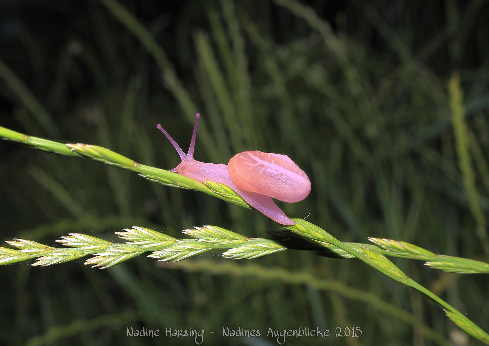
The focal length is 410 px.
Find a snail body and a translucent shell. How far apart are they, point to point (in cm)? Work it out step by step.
Snail body: at (249, 177), depth ~ 6.2 cm
Translucent shell: at (269, 176), depth ~ 6.2 cm
Gap across the image ~ 0.3 cm
Depth gap = 6.2 - 6.2 = 0.0 cm
Straight-line distance = sqrt(gap across the image**2 + depth gap**2) = sqrt(0.3**2 + 0.0**2) = 0.3 cm
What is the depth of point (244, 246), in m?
0.053
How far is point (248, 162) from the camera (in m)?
0.062
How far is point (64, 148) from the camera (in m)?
0.041
